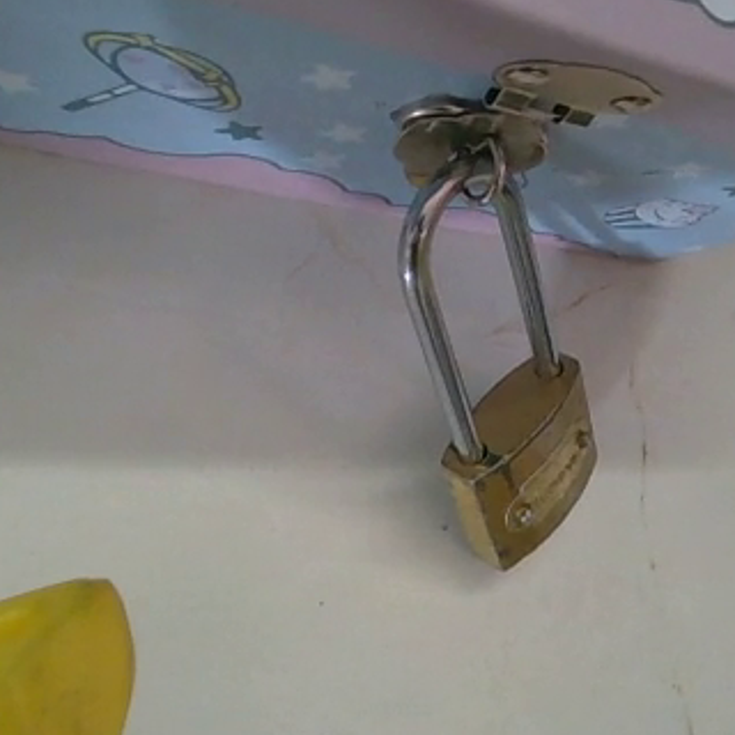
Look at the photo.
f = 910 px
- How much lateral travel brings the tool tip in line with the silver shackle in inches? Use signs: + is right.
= +0.1
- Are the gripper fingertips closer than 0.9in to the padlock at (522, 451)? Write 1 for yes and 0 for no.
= 0
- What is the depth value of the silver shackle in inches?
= 4.7
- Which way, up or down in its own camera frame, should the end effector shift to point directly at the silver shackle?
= up
